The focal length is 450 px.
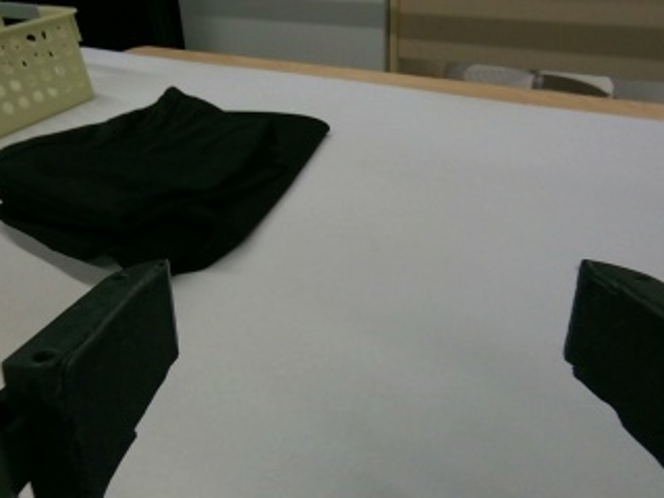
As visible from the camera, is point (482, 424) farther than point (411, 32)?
No

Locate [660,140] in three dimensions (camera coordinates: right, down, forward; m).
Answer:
(0.236, -0.078, 0.322)

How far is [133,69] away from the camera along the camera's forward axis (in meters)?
0.55

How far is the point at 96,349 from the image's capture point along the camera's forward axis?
0.07 m

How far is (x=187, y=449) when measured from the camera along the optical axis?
16.3 cm

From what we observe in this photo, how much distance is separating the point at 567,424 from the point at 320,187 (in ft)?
0.64

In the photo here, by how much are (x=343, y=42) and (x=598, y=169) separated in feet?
4.47

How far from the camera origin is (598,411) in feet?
0.54

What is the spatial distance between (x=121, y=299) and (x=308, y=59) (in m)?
1.66

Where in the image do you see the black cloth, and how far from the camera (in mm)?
(148, 181), 255 mm

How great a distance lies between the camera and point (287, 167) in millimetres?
312

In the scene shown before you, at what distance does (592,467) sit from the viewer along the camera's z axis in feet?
0.49

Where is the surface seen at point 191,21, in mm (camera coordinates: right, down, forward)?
(-532, -864, 1699)

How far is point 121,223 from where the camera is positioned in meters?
0.23

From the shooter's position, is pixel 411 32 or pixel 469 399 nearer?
pixel 469 399

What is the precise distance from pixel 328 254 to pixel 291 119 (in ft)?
0.54

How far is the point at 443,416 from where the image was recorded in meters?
0.17

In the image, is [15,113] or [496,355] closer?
[496,355]
